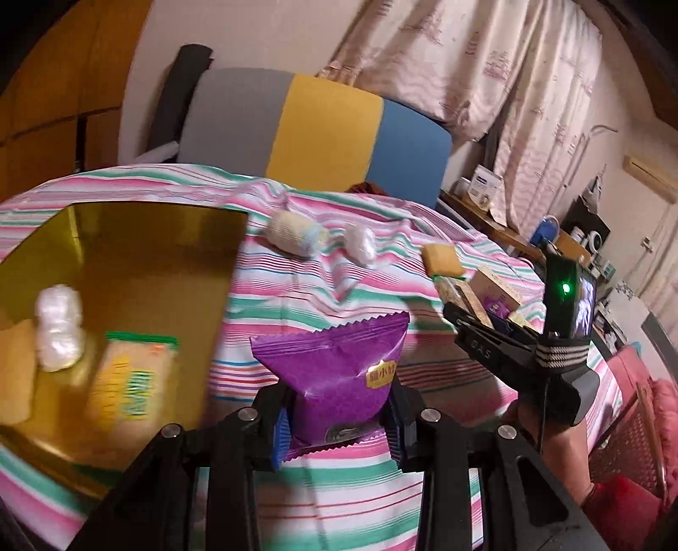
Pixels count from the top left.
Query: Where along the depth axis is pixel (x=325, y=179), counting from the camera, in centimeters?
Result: about 91.8 centimeters
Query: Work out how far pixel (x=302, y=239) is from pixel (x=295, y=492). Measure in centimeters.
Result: about 24.2 centimeters
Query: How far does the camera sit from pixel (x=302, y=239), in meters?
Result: about 0.283 meters
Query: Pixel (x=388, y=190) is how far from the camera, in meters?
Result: about 0.991 meters
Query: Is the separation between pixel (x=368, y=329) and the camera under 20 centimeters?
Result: yes
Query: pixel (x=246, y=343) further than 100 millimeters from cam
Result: yes
